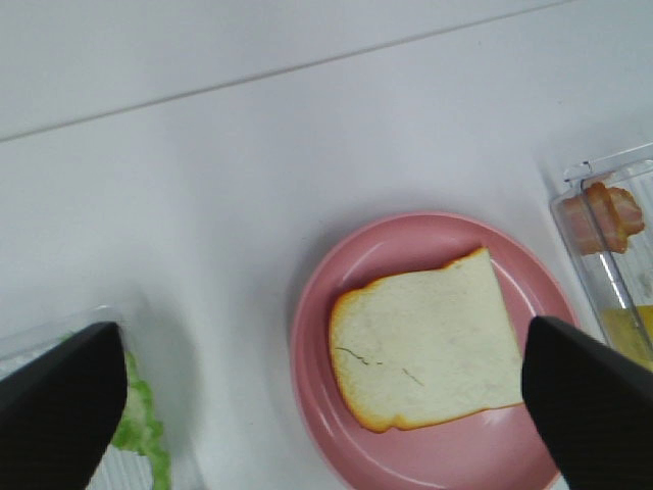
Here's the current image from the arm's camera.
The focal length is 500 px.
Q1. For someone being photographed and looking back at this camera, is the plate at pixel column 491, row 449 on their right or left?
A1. Left.

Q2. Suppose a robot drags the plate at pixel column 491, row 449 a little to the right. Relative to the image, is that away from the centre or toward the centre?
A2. Away from the centre.

